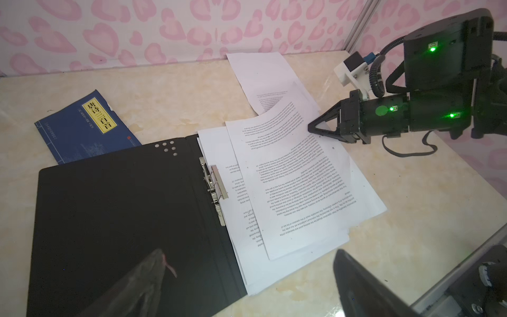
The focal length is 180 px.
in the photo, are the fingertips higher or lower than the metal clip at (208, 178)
lower
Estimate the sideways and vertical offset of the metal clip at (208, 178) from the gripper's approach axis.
2.9 in to the left, then 4.2 in down
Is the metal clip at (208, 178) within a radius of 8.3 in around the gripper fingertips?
no
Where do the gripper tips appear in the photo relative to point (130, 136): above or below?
below
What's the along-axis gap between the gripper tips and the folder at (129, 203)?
7.2 in
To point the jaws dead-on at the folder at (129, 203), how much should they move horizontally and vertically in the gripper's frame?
7.9 in to the left, then 4.5 in down
